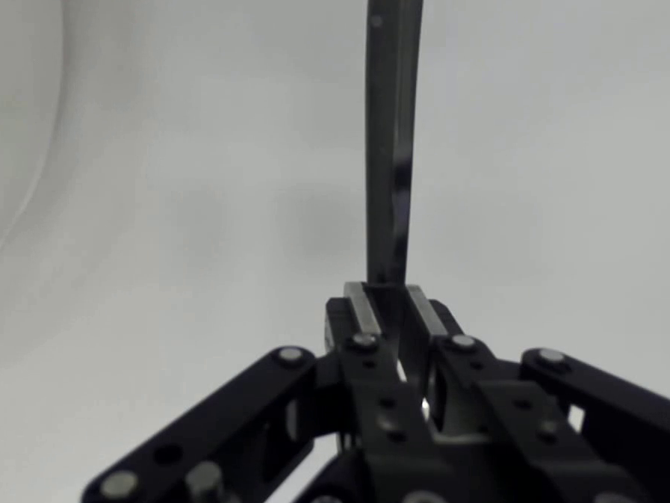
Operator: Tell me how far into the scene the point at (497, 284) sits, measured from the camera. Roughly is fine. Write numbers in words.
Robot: twenty-six centimetres
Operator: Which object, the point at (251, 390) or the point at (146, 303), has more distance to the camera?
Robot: the point at (146, 303)
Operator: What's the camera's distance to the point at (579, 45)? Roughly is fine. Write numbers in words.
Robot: twenty-four centimetres
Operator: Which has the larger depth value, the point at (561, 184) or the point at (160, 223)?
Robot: the point at (561, 184)
